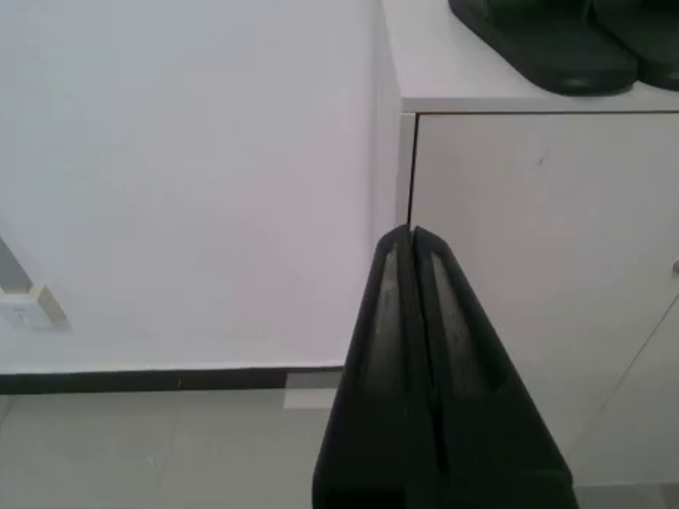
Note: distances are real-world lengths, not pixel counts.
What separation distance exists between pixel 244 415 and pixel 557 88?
780 millimetres

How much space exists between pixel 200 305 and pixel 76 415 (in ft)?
1.146

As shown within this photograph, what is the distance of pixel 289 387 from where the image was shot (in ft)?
2.967

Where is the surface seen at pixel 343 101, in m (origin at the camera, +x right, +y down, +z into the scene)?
(0.004, -0.166, 0.534)

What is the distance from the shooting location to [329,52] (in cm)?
50.2

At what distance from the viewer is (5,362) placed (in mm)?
860

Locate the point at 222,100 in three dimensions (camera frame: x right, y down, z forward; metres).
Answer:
(-0.127, -0.167, 0.540)

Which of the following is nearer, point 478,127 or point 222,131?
point 478,127

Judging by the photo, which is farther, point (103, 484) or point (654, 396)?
point (103, 484)

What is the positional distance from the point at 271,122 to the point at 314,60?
0.284ft

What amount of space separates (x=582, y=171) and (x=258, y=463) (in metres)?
0.725

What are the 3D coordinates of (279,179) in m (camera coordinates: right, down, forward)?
(-0.073, -0.091, 0.603)

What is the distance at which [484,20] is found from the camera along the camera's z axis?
0.995 ft

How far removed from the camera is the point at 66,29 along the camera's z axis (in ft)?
1.624

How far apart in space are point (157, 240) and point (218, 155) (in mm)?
167

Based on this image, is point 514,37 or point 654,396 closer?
point 514,37

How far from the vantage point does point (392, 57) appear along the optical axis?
29.6 centimetres

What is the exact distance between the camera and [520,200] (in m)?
0.300

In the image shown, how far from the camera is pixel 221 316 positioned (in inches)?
30.55

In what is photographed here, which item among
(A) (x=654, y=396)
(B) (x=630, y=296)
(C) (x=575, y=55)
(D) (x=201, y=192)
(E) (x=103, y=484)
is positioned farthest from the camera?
(E) (x=103, y=484)

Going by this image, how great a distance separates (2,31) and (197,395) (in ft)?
2.069

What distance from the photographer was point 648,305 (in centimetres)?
37.8

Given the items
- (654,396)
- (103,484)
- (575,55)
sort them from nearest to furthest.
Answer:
1. (575,55)
2. (654,396)
3. (103,484)
